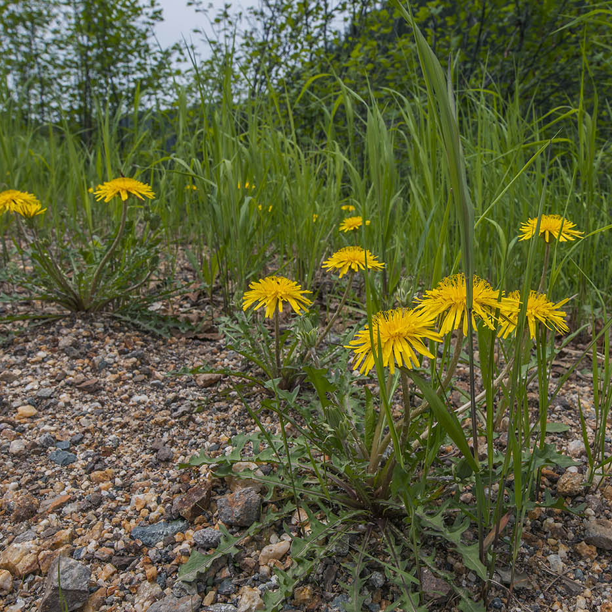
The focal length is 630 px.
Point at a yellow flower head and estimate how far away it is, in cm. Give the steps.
Location: (393, 339)
Endpoints: (355, 354), (431, 326)
Size in the image = √((431 − 355)² + (354 − 326)²) = 81 px
Physical size ≈ 3.5 cm
Distance from the camera = focal length × physical size ÷ size in the image = 630 × 3.5 ÷ 81 = 27.2 cm
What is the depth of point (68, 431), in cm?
41.5
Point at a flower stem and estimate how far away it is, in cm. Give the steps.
Location: (337, 310)
Endpoints: (318, 345), (351, 273)
Size in the image = √((351 − 318)² + (345 − 273)²) = 79 px
Physical size ≈ 5.8 cm
Distance from the camera = focal length × physical size ÷ size in the image = 630 × 5.8 ÷ 79 = 46.3 cm
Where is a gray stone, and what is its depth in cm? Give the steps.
Location: (158, 531)
Endpoints: (131, 536), (187, 524)
Size in the image = √((187 − 131)² + (536 − 524)²) = 57 px
Physical size ≈ 3.1 cm
Distance from the camera = focal length × physical size ÷ size in the image = 630 × 3.1 ÷ 57 = 34.3 cm
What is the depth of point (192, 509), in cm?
35.0
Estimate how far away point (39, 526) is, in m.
0.342
